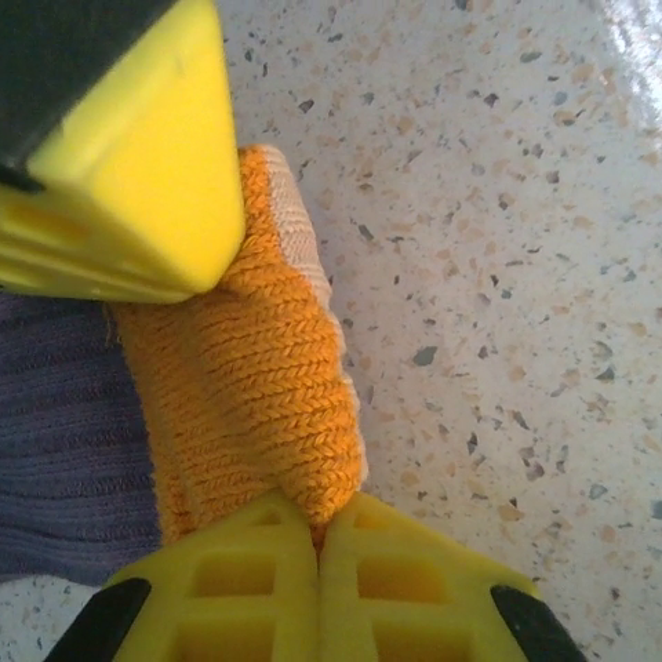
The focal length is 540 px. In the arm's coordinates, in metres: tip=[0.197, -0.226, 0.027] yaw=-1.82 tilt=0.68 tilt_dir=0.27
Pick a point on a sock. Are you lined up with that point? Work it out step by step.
Sock: at (13, 469)
Going straight down, the gripper lands at: (352, 506)
Gap right in the image ~ -0.074 m
Gap up in the image ~ 0.006 m
Image right, in the arm's axes = (cos(yaw), sin(yaw)) = (cos(-1.82), sin(-1.82)) = (-0.247, -0.969)
Image up, in the arm's axes = (-sin(yaw), cos(yaw)) = (0.969, -0.247)
Move = gap right * image right + gap up * image up = -0.074 * (-0.247, -0.969) + 0.006 * (0.969, -0.247) = (0.024, 0.070) m
New position = tip + move = (0.197, -0.226) + (0.024, 0.070) = (0.221, -0.156) m
Length of the move = sqrt(0.024**2 + 0.070**2) = 0.074 m
Lined up (within 0.02 m)? 0.074 >= 0.02, so no
